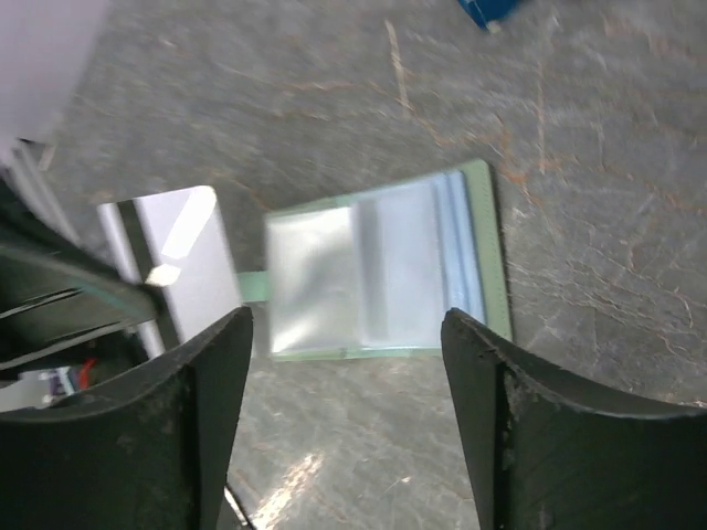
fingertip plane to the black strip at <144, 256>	2 inches.
